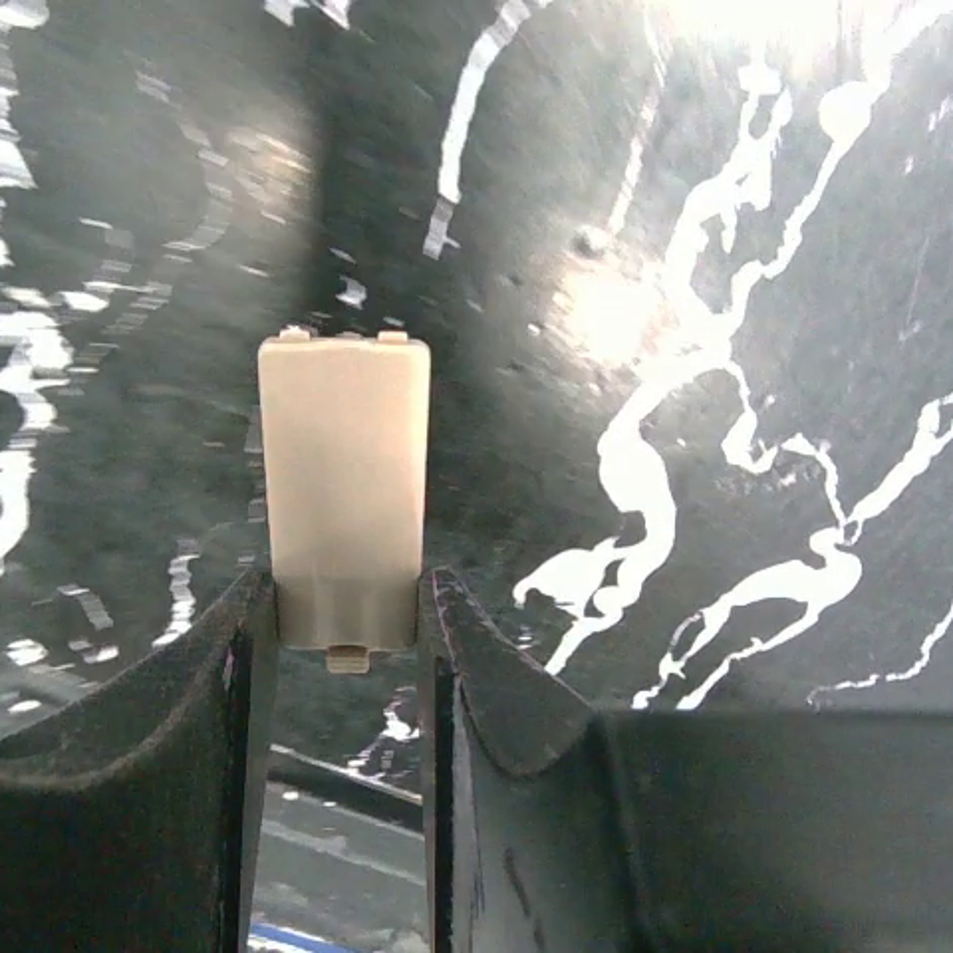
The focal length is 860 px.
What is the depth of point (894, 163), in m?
0.135
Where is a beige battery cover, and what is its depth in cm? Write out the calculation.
Pixel: (346, 386)
Endpoints: (269, 500), (423, 500)
Apparent size = 423 - 269 = 154 px
Real size ~ 2.3 cm
Depth = focal length * real size / apparent size = 860 * 2.3 / 154 = 12.8 cm
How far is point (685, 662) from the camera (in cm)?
19.3
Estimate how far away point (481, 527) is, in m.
0.176
